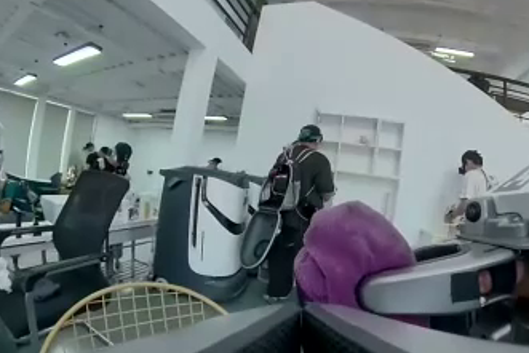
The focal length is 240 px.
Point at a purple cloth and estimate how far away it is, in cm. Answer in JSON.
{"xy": [350, 249], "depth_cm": 15.4}
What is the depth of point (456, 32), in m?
5.154
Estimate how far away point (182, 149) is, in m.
2.283
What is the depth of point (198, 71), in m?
2.338
